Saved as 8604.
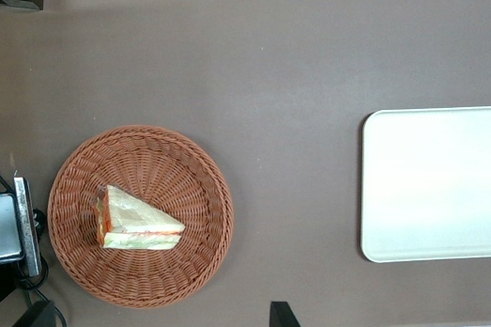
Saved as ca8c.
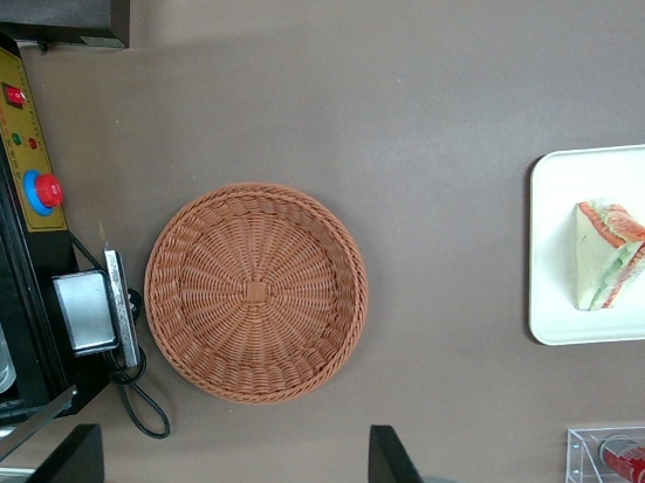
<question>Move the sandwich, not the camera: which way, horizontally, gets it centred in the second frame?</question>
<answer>Left</answer>
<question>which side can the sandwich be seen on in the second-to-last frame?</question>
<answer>Left</answer>
